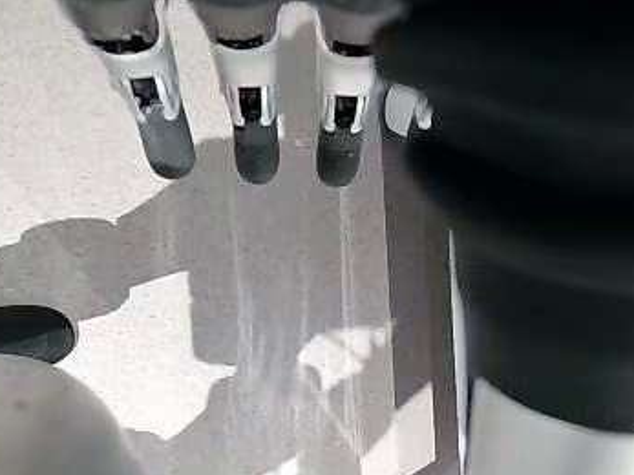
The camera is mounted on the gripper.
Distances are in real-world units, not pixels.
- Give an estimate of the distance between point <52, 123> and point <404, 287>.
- Somewhere around 49.9 centimetres.
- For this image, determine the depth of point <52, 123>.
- Close to 63.7 centimetres.
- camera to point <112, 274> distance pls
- Approximately 64.1 centimetres.
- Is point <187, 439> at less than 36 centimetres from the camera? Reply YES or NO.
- NO.
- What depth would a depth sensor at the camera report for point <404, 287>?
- Roughly 82.0 centimetres.
